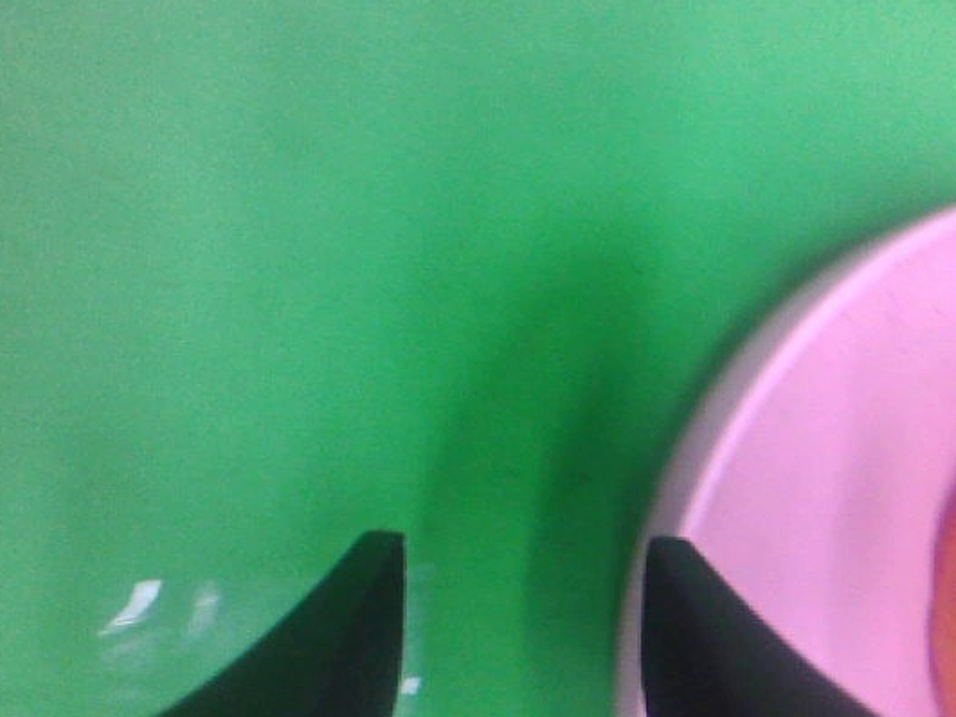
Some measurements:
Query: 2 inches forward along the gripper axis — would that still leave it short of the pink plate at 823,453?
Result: Yes
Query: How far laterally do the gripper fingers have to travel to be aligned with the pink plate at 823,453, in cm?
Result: Just about 6.5 centimeters to the right.
